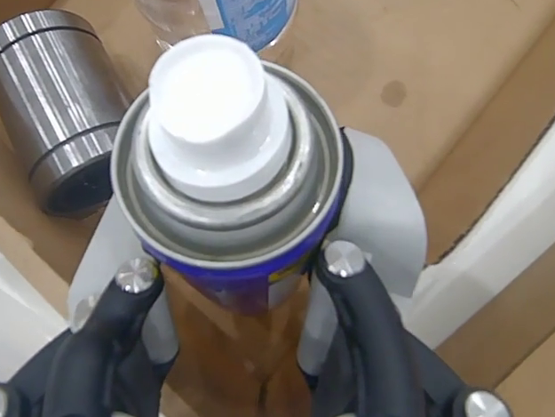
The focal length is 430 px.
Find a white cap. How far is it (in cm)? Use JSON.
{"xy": [223, 167], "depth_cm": 6.8}
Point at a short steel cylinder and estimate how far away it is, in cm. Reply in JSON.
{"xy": [52, 114], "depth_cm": 15.5}
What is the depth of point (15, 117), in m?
0.160
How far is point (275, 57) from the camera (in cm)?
19.1
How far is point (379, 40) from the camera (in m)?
0.197
